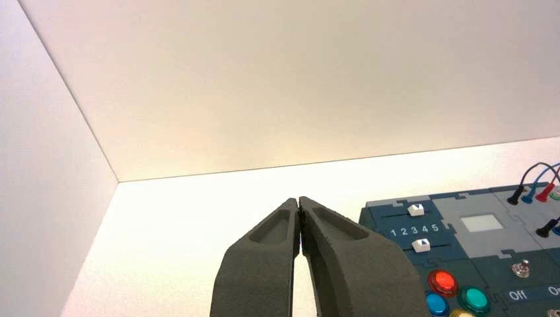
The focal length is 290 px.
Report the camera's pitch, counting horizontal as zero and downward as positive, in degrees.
41 degrees
